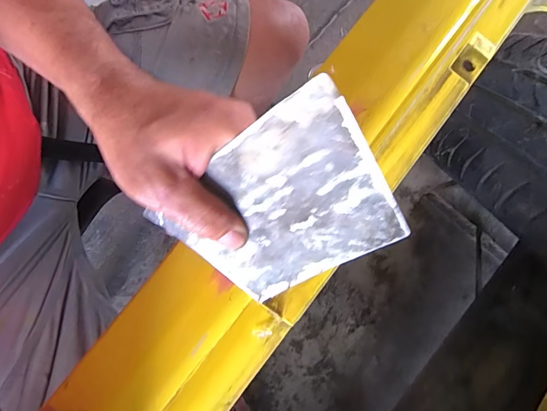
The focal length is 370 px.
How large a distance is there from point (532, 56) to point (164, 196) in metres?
0.484

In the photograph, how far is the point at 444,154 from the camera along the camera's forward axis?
0.505 meters

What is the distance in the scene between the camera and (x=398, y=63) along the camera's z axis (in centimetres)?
28.8

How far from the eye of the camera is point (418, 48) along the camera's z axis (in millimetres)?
290

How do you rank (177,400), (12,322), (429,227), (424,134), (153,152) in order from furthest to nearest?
(429,227), (12,322), (424,134), (177,400), (153,152)

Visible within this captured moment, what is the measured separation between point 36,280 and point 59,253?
0.135 ft

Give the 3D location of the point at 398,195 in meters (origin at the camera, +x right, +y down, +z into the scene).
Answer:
(0.340, -0.026, 1.016)

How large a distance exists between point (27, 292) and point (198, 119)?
13.57 inches

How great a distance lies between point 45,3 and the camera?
0.230m

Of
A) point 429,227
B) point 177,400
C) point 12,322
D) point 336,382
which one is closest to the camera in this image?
point 177,400

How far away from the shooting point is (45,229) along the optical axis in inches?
16.97

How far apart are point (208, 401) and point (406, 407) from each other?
312 millimetres

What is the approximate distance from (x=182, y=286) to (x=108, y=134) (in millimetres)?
116

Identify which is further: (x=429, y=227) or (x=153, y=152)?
(x=429, y=227)

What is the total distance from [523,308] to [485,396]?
116 millimetres

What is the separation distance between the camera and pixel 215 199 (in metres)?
0.212

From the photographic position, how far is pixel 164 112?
0.650 ft

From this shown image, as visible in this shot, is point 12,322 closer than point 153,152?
No

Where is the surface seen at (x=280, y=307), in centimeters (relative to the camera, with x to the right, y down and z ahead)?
(0.5, 7.2, 26.5)

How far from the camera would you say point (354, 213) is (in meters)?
0.201

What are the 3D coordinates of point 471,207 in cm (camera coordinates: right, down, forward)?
(54.0, 0.5, 102.7)

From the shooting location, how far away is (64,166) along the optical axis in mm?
430

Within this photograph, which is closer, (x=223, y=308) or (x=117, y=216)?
(x=223, y=308)
